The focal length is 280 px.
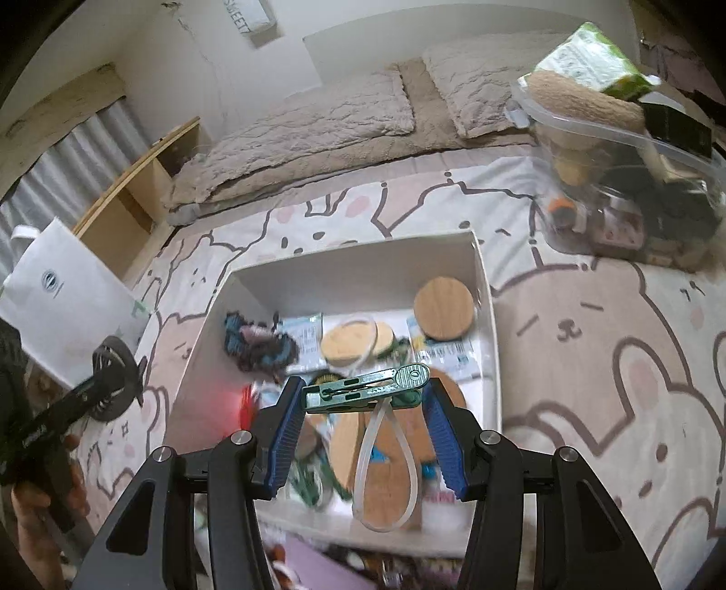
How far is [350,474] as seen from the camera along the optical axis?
0.224 meters

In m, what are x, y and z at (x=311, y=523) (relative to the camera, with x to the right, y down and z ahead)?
(-0.051, 0.199, 0.206)

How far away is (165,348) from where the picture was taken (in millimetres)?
465

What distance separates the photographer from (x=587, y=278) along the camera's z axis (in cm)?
28.6

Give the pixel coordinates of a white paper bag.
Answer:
[64,312]

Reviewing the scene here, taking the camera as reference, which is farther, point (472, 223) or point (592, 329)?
point (472, 223)

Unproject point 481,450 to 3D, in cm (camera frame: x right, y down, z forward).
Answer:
(3.4, 4.1, 7.0)

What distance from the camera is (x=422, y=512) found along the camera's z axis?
19.7 cm

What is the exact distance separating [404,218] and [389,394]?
0.397 m

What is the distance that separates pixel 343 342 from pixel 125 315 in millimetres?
535

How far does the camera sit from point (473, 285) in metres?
0.288

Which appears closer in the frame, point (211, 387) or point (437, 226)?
point (211, 387)

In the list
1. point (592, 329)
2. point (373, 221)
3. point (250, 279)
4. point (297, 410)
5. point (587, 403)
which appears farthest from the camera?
point (373, 221)

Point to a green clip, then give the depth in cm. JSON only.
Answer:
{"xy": [367, 390], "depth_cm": 11.2}

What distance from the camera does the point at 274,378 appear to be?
33.5cm

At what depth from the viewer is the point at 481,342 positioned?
0.927 ft

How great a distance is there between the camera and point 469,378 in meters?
0.275

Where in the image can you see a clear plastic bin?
[626,199]

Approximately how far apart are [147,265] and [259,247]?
1.639 ft

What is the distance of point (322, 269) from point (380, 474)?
22.7 centimetres
